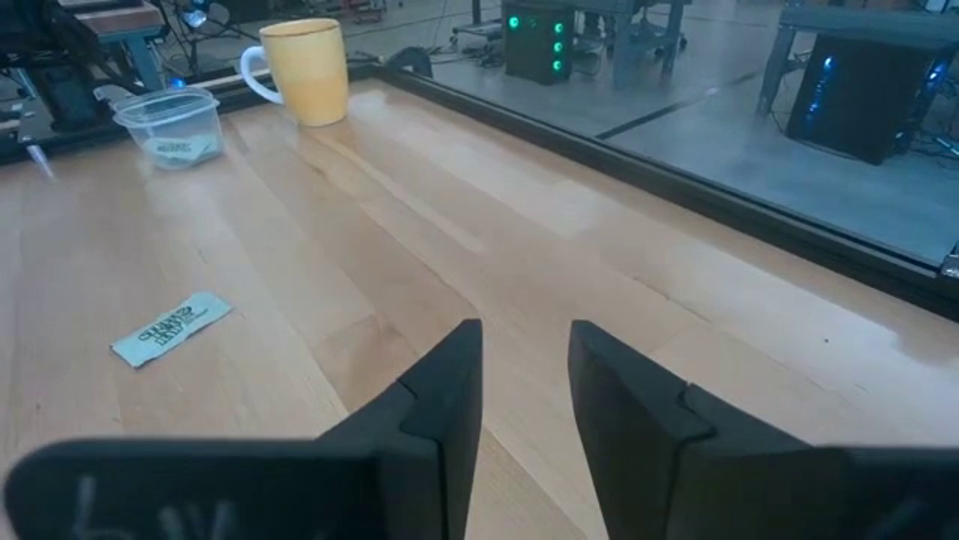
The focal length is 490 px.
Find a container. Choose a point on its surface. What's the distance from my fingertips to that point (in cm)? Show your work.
Where the fingertips would meet: pixel (527, 351), depth ≈ 10.9 cm
Container: pixel (168, 117), depth ≈ 46.7 cm
Ahead = object depth − fingertip depth = 46.7 − 10.9 = 35.8 cm
Right of the fingertips ≈ -31.3 cm
Down from the fingertips ≈ -16.4 cm
Straight-line distance = √(ahead² + right² + down²) = √(35.8² + (-31.3)² + (-16.4)²) = 50.3 cm
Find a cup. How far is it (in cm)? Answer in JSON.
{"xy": [301, 51], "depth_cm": 51.4}
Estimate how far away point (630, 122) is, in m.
2.84
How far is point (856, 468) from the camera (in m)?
0.04
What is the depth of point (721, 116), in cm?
286.6
